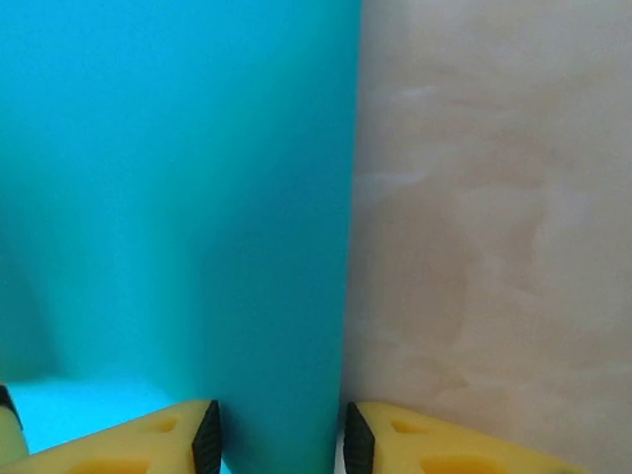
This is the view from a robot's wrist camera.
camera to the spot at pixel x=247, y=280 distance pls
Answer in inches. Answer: roughly 3.5 in
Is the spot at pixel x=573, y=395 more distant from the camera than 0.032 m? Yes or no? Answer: yes
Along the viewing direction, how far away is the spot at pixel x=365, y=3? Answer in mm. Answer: roughly 74 mm
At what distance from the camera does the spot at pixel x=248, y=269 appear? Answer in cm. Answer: roughly 9.0 cm
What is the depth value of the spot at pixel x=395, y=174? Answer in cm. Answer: roughly 7.9 cm
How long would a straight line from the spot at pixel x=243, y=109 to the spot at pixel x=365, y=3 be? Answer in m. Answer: roughly 0.025 m
